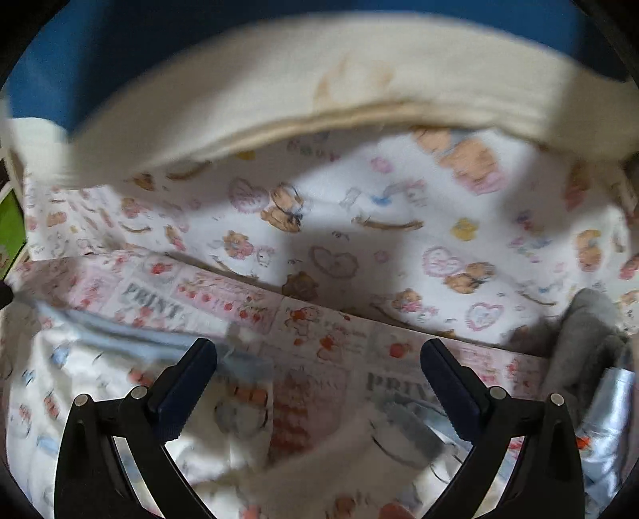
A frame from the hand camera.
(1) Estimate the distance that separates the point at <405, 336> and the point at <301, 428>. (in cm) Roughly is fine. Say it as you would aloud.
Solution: nine centimetres
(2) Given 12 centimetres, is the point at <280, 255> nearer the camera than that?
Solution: nope
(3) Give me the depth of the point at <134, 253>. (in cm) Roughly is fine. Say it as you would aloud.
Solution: sixteen centimetres
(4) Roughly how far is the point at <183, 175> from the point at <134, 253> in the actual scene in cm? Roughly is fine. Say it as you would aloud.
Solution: ten centimetres
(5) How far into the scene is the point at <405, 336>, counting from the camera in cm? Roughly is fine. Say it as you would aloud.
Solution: sixteen centimetres
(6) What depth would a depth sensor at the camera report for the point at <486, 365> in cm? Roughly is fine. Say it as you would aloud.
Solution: fifteen centimetres
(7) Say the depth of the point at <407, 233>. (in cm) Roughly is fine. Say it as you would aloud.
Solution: eleven centimetres
